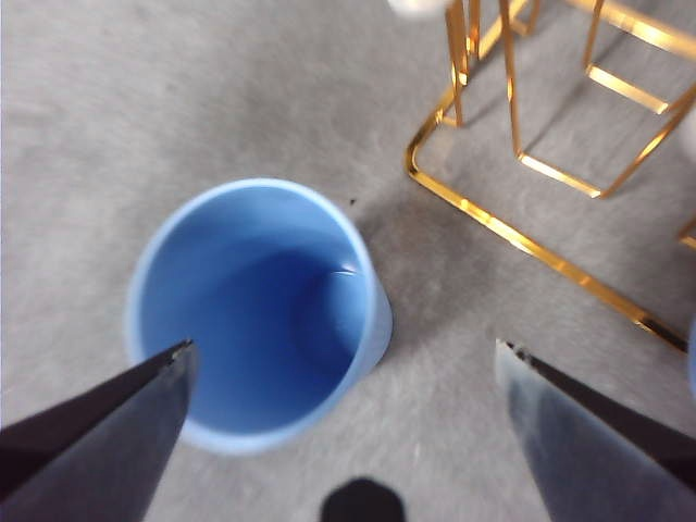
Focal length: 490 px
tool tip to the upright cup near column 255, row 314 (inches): 3.9
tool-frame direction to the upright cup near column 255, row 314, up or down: down
